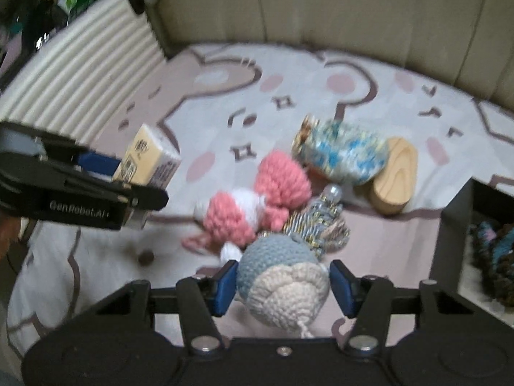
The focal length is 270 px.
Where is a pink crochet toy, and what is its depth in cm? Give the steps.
Location: (233, 216)
Edge pixels: (210, 236), (304, 171)
Apparent size = √((304 - 210)² + (236 - 171)²) = 114 px
Real size ≈ 10.4 cm
Depth = focal length × real size / apparent size = 270 × 10.4 / 114 = 24.6 cm
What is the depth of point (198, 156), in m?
0.327
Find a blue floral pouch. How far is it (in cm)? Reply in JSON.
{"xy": [346, 153], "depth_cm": 24.4}
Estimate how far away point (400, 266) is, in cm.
23.5
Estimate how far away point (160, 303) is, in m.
0.081
